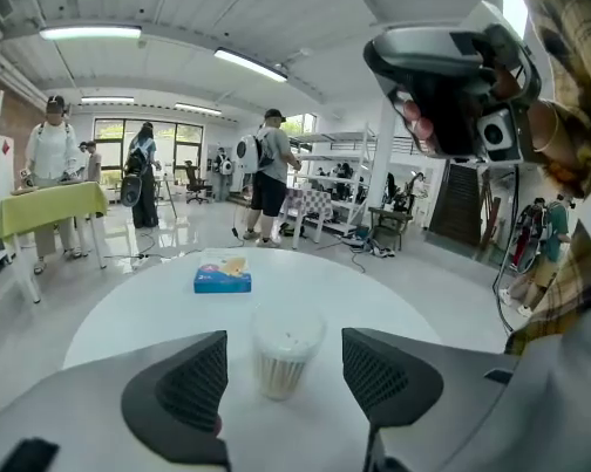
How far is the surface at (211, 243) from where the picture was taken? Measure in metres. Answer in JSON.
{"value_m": 2.13}

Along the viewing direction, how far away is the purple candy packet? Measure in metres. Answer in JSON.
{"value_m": null}

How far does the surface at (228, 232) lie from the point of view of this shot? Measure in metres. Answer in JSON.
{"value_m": 2.61}

